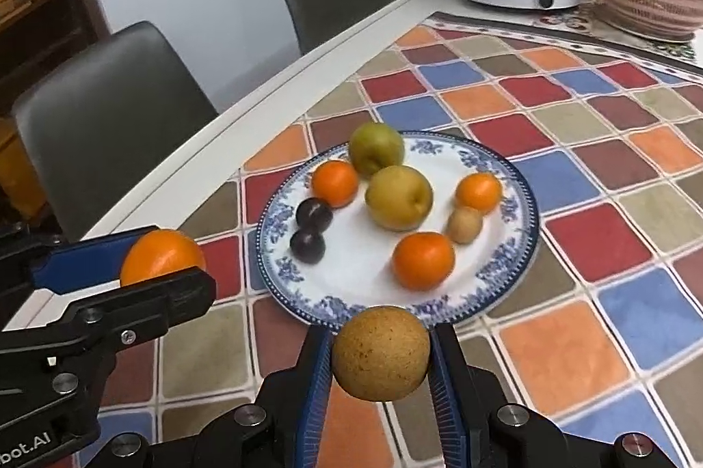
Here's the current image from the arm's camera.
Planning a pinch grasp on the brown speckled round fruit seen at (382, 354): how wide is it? 0.026 m
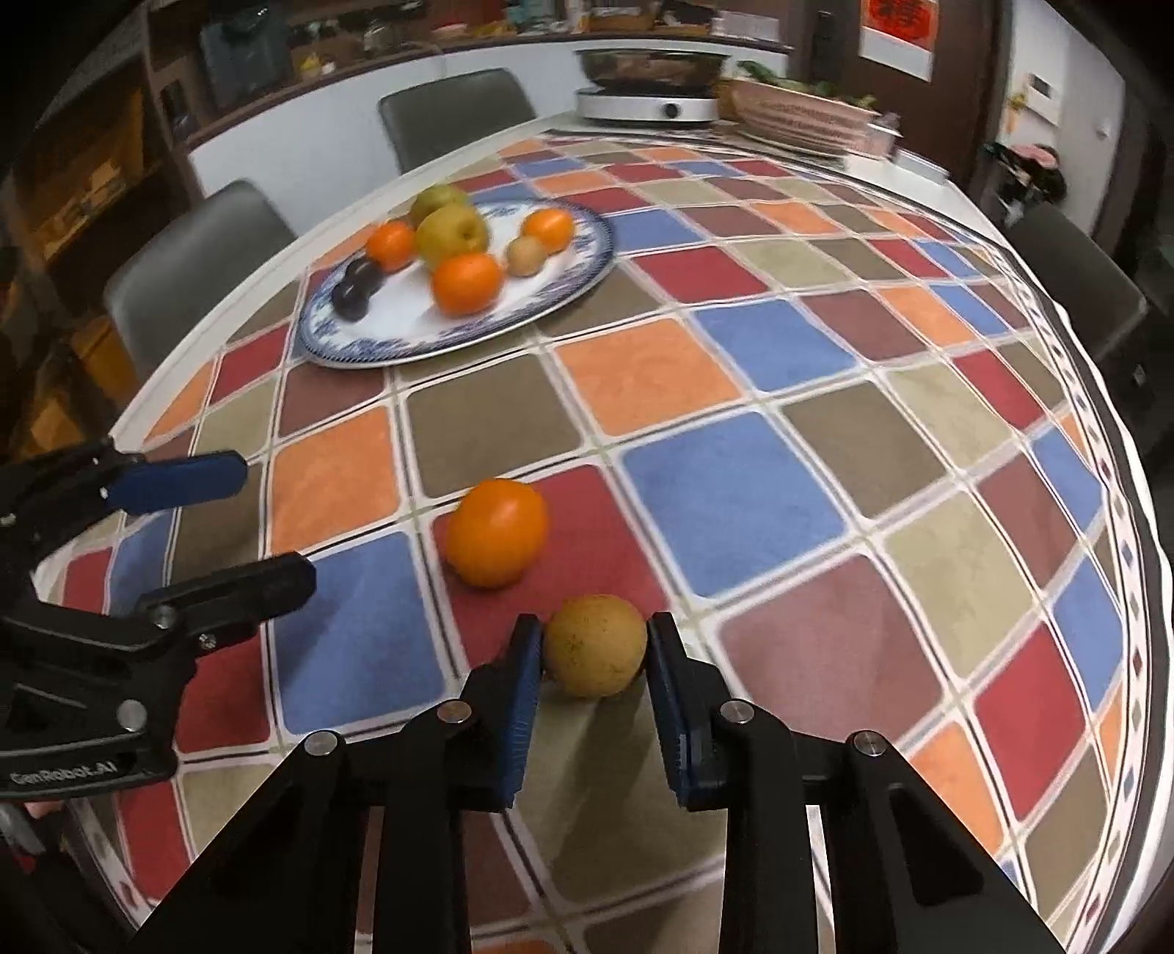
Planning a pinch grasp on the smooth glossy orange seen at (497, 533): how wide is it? 0.035 m
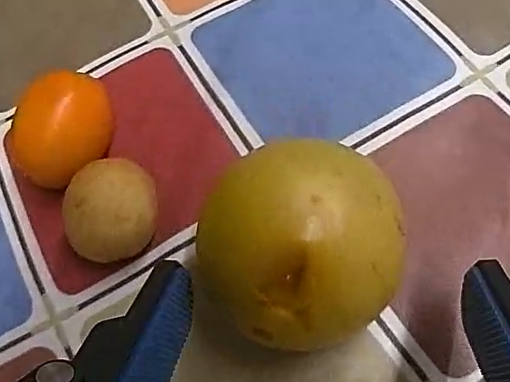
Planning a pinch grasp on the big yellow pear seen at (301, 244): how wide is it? 0.044 m
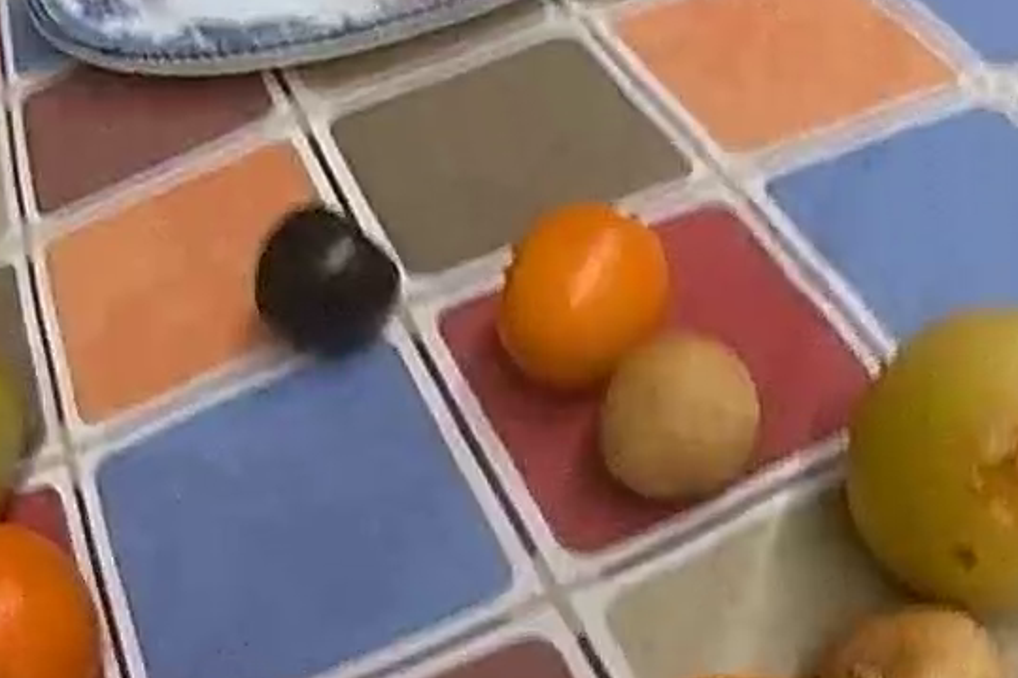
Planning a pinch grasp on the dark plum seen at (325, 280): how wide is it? 0.031 m
